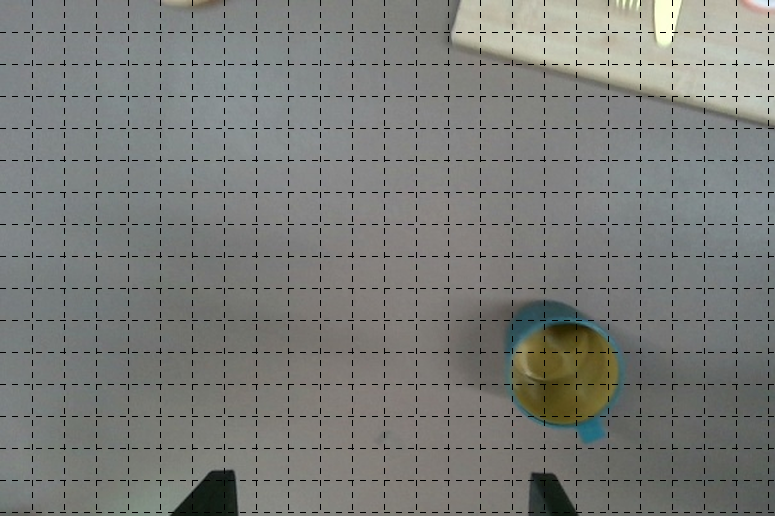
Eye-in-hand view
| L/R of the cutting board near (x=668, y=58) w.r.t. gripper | right |
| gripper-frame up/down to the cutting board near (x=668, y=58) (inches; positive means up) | 9.4 |
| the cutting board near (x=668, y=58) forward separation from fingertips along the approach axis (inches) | 9.4 |
